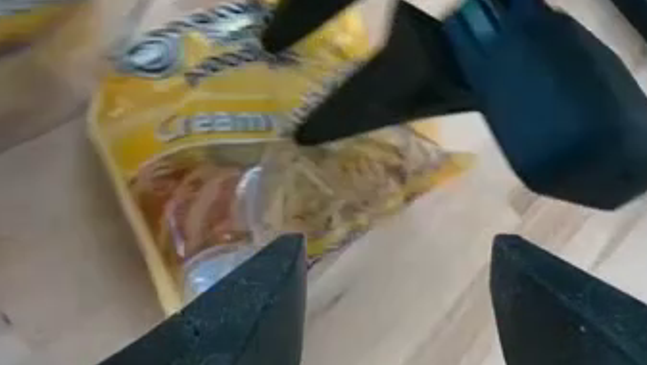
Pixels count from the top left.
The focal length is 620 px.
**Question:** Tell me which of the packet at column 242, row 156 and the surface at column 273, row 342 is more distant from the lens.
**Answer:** the packet at column 242, row 156

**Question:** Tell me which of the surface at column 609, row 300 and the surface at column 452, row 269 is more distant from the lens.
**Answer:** the surface at column 452, row 269

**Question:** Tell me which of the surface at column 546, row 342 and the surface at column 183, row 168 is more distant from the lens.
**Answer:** the surface at column 183, row 168

